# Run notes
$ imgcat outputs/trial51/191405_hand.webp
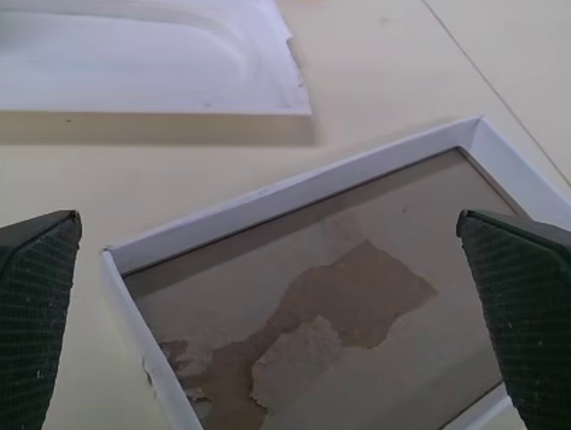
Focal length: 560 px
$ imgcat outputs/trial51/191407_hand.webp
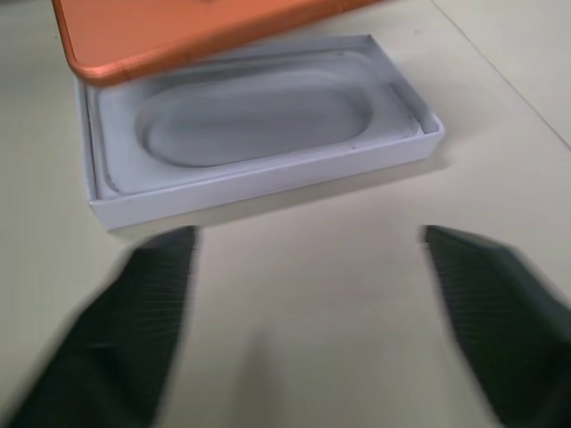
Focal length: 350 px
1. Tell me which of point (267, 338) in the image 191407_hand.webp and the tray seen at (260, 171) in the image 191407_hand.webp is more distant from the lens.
tray seen at (260, 171) in the image 191407_hand.webp
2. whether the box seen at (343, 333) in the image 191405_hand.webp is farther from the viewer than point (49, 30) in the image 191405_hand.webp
no
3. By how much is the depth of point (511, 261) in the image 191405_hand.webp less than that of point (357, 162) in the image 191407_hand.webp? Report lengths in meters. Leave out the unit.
0.105
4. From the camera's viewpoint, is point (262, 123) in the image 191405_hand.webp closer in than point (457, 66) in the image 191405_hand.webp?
yes
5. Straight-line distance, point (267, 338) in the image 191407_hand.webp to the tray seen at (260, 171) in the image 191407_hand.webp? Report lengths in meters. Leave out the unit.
0.079
